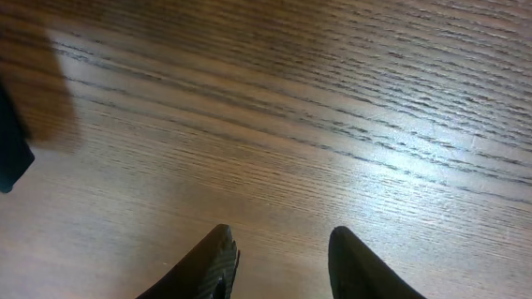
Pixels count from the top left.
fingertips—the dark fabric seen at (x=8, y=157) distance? Estimated at 139 mm.
